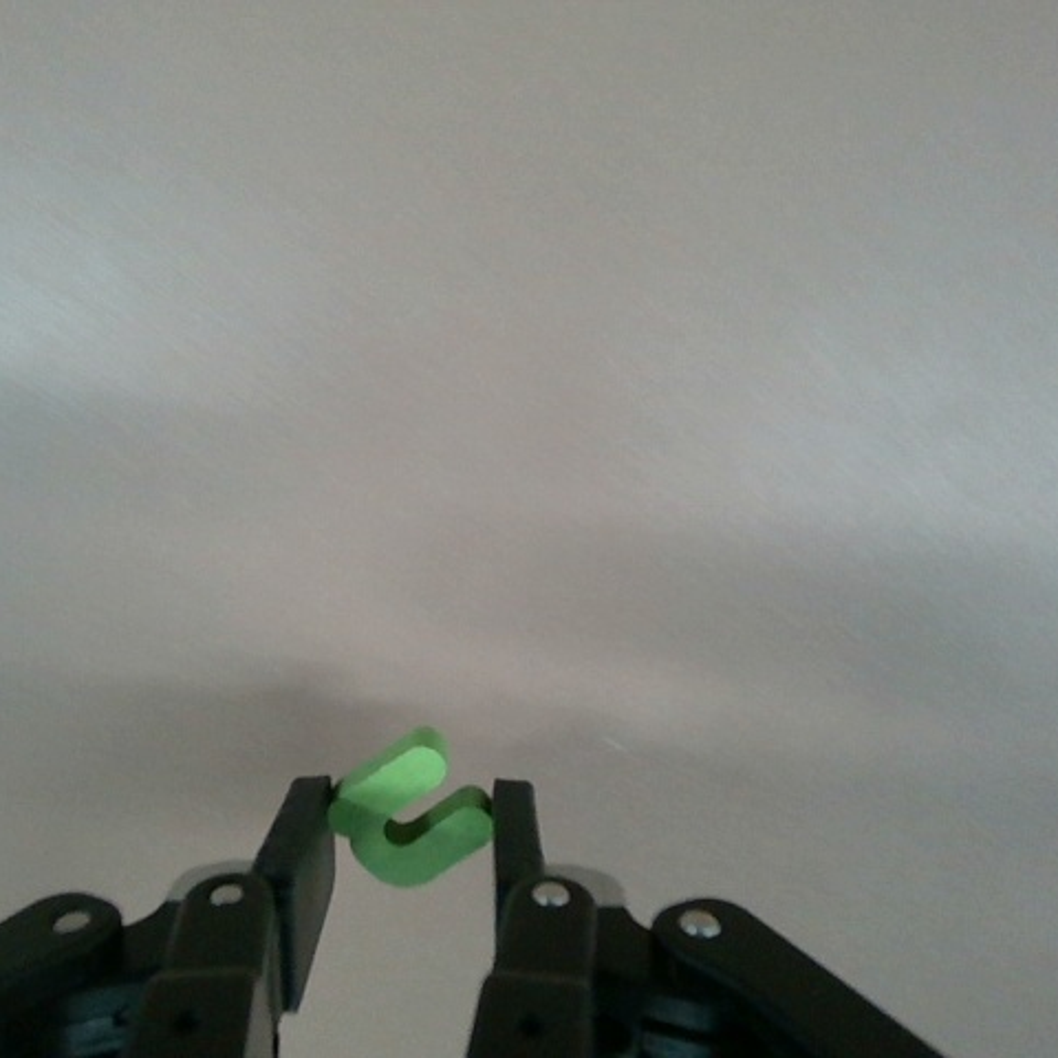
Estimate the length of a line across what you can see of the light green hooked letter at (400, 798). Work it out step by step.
Physical size ≈ 2.4 cm
Edge pixels: (373, 759), (448, 868)
Size in pixels = sqrt((448 - 373)^2 + (868 - 759)^2) = 132 px
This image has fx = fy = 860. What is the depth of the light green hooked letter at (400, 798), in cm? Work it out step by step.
Depth = focal length * physical size / size in pixels = 860 * 2.4 / 132 = 15.6 cm
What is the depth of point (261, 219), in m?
0.198
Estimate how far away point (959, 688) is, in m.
0.211
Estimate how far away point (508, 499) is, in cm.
20.5
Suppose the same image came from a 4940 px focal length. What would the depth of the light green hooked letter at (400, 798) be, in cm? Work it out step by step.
Depth = focal length * physical size / size in pixels = 4940 * 2.4 / 132 = 89.8 cm
